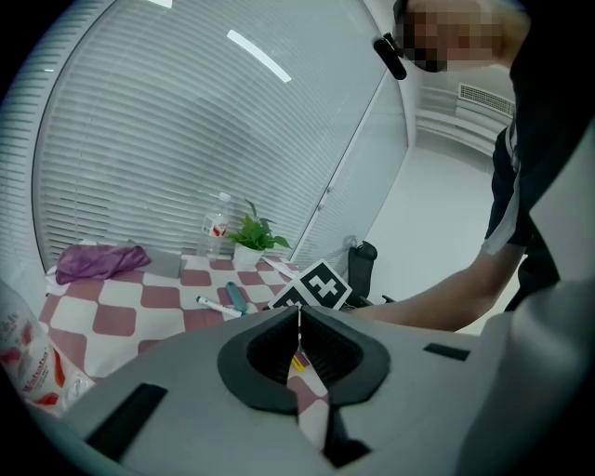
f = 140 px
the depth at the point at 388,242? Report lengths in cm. 145.7 cm
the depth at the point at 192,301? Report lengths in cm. 25.9 cm
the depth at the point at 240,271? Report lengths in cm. 45.9 cm
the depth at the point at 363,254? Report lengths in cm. 141.1 cm
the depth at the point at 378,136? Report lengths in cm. 84.3 cm
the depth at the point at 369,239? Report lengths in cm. 156.3 cm
